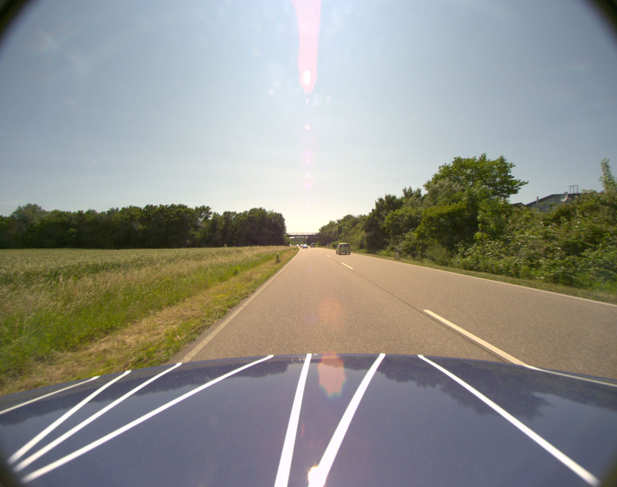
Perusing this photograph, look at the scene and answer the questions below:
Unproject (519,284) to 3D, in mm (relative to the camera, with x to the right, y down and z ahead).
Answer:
(7516, 1366, 7761)

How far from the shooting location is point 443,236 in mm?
16227

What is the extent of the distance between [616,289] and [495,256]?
4694 millimetres

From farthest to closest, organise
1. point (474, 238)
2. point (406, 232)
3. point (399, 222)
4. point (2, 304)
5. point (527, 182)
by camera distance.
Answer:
point (527, 182), point (399, 222), point (406, 232), point (474, 238), point (2, 304)

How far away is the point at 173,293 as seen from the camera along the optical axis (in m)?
6.92

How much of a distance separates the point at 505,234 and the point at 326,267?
10.6 meters

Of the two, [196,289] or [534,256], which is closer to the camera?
[196,289]

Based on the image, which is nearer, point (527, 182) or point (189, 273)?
point (189, 273)

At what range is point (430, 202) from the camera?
87.0 feet

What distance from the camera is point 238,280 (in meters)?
11.2

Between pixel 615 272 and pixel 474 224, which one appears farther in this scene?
pixel 474 224

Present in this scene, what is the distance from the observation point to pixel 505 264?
33.9 ft

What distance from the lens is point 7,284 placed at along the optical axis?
568 cm

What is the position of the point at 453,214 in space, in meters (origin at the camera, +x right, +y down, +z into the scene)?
(10.46, -2.27, 15.80)

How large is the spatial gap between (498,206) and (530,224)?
1922mm

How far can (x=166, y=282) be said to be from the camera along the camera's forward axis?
7662 millimetres

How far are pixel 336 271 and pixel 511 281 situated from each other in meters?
7.64

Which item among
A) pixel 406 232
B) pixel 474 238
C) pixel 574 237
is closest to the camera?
pixel 574 237

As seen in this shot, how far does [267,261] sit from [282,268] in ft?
20.6

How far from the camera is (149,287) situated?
21.8 ft

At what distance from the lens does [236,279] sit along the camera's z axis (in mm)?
11012

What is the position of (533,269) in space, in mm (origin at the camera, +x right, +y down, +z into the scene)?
(9639, 999, 9318)

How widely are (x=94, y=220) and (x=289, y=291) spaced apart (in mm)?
106550
